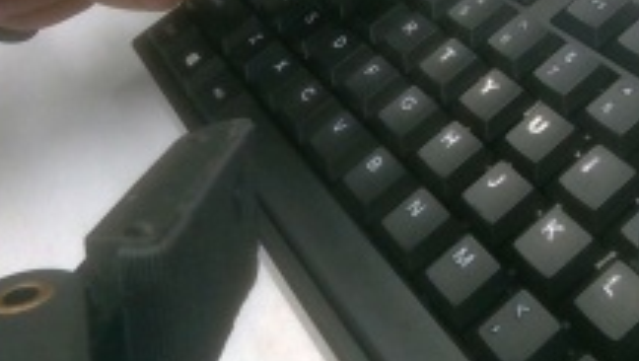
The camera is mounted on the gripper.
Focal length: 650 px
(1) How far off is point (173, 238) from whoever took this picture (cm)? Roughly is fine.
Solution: 7 cm
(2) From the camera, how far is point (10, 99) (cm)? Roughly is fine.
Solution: 29 cm
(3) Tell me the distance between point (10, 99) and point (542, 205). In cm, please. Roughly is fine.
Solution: 24 cm
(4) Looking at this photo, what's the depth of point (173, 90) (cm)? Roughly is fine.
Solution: 23 cm
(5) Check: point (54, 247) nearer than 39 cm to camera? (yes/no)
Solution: yes
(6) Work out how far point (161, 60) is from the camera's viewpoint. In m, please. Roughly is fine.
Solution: 0.24 m
